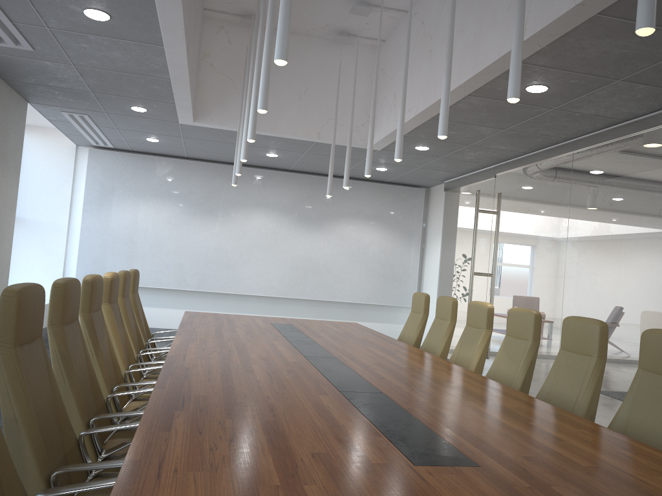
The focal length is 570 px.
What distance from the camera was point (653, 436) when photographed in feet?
10.6

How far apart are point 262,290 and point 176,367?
7.63 metres

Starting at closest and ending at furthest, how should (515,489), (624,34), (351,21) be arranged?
(515,489), (624,34), (351,21)

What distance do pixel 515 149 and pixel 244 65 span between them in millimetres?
4036

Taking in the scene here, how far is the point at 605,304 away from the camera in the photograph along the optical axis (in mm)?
6444

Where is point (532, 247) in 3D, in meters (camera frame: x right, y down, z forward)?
(2.81, 0.00, 8.00)

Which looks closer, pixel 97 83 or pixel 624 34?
pixel 624 34

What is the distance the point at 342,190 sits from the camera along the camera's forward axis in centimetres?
1157

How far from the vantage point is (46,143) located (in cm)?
1057

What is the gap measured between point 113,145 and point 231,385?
331 inches

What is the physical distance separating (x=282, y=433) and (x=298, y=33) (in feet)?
23.5

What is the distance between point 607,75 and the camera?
5.04 metres

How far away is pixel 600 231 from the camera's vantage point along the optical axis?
21.8 feet

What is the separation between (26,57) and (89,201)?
495 cm

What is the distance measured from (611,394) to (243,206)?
7.26 metres

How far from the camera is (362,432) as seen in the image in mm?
2482

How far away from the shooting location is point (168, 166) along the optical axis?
10857 mm

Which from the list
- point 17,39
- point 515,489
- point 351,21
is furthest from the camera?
point 351,21

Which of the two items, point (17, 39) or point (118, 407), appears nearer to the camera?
point (118, 407)

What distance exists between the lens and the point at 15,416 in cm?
234

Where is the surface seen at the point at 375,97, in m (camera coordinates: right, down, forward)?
(0.48, -1.62, 6.19)

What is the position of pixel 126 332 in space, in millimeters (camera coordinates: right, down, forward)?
(-1844, 760, 5167)

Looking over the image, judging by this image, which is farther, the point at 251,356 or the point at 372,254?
the point at 372,254
